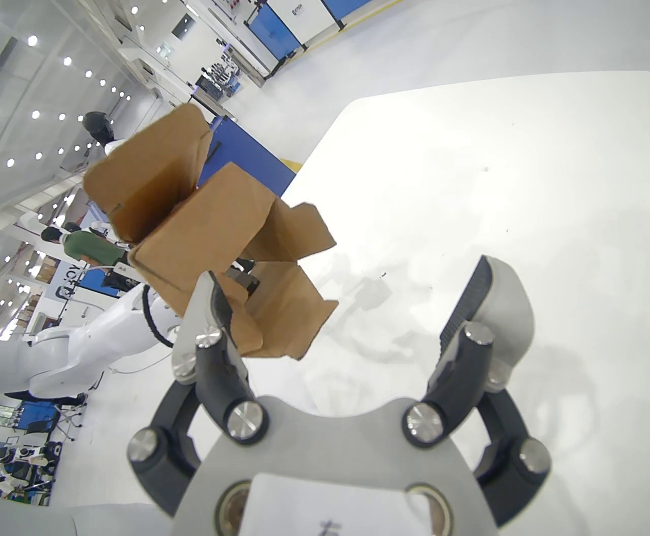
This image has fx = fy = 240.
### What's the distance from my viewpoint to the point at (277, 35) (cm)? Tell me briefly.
457.3 cm.

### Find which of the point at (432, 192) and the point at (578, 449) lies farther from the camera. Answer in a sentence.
That would be the point at (432, 192).

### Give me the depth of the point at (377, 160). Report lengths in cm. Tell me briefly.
51.2 cm, roughly.

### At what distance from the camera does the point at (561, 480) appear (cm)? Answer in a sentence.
That's 17.6 cm.

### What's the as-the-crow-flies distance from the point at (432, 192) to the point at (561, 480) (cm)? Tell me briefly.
Looks like 35.2 cm.

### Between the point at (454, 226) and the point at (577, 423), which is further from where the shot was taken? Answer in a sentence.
It would be the point at (454, 226).

